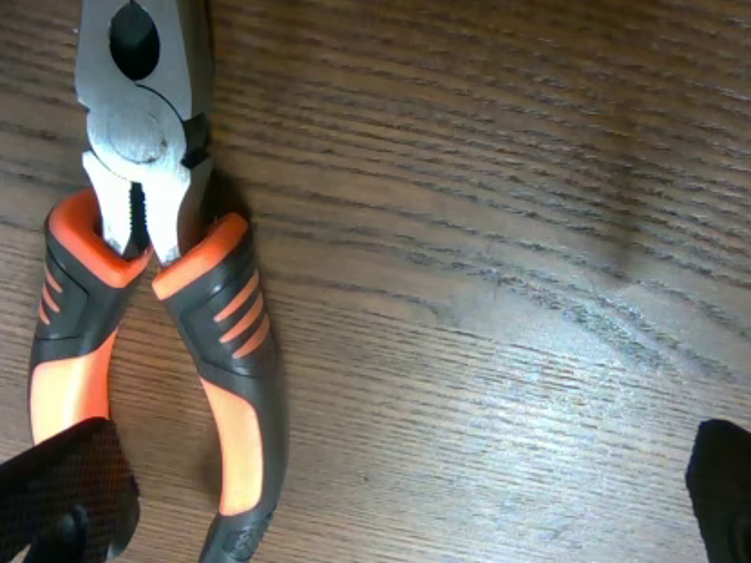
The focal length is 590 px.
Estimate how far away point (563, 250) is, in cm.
11.3
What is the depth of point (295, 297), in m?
0.122
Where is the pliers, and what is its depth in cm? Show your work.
Location: (145, 55)
Opposite edges: (46, 236), (252, 236)
Apparent size = 252 - 46 = 206 px
True size ≈ 3.4 cm
Distance from the camera = focal length * true size / apparent size = 590 * 3.4 / 206 = 9.7 cm
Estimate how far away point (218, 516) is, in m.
0.129
